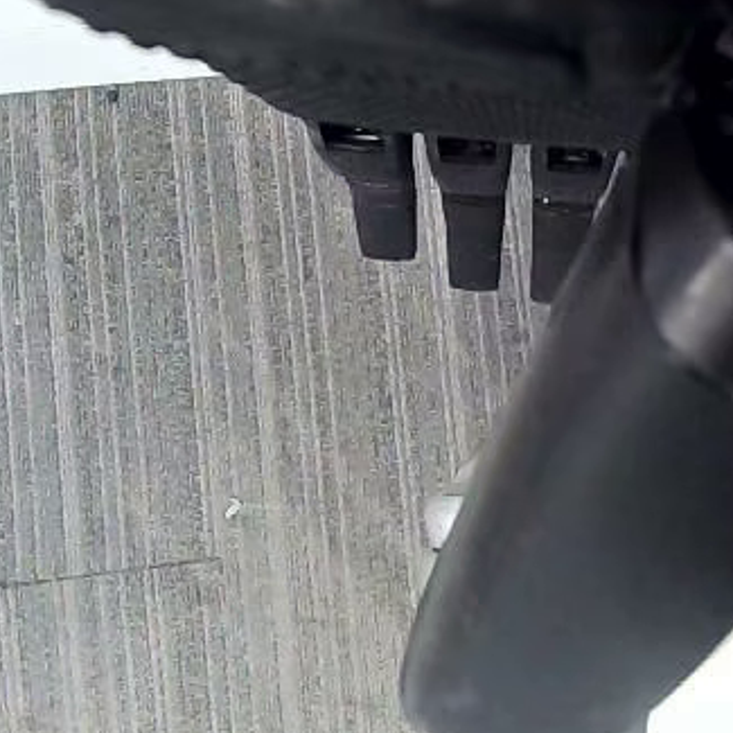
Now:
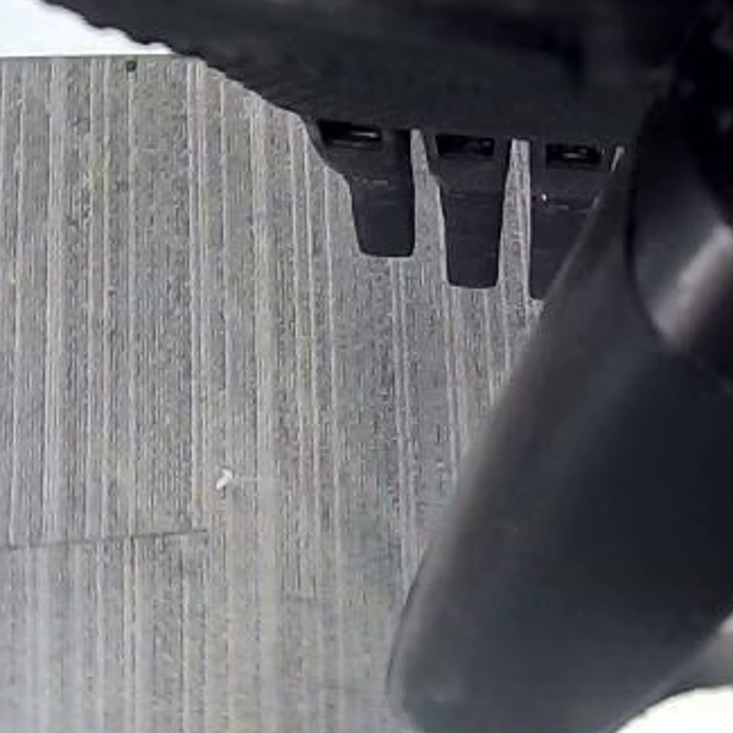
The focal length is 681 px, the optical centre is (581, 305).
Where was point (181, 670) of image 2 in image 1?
[207, 692]
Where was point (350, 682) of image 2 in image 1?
[367, 697]
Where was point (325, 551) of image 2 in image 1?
[336, 574]
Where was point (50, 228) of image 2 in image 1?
[49, 268]
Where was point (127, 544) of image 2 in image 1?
[146, 574]
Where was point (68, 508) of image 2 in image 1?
[89, 542]
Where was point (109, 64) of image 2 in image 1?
[92, 96]
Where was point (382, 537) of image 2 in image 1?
[388, 559]
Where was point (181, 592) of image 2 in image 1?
[200, 617]
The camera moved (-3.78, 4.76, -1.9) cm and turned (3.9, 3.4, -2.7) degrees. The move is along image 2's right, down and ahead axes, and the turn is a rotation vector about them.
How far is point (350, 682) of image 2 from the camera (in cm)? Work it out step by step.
Same point in image 1: (367, 697)
Lens distortion: small
Without the rotation = (367, 697) rotated by (-3.9, -3.4, 2.7) degrees = (290, 759)
Parallax in y = 759 - 682 = 77 px
Pixels from centre = 759 - 305 = 454 px
Depth = (focal length * move down - pixels from centre * move ahead) / parallax = (681 * 4.76 - 454 * (-1.9)) / 77 = (3241.56 - (-862.6)) / 77 = 4104.16 / 77 = 53.3 cm
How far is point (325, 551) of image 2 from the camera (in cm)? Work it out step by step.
Same point in image 1: (336, 574)
Lens distortion: small
Without the rotation = (336, 574) rotated by (-3.9, -3.4, 2.7) degrees = (267, 623)
Parallax in y = 623 - 551 = 72 px
Pixels from centre = 623 - 305 = 318 px
Depth = (focal length * move down - pixels from centre * move ahead) / parallax = (681 * 4.76 - 318 * (-1.9)) / 72 = (3241.56 - (-604.2)) / 72 = 3845.76 / 72 = 53.4 cm
